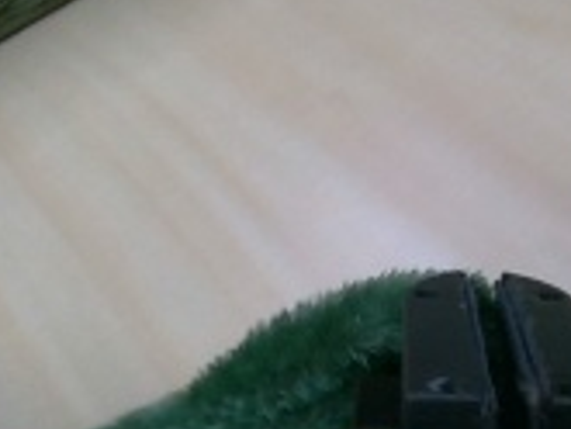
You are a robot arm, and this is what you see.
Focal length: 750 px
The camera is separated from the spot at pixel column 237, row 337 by 22.5cm.
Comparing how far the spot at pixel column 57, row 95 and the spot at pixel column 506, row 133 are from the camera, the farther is the spot at pixel column 57, row 95.
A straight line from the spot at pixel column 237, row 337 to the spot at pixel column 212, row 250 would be 3.4cm long.
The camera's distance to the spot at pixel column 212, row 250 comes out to 24.7cm.
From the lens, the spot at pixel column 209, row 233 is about 25.2cm away.
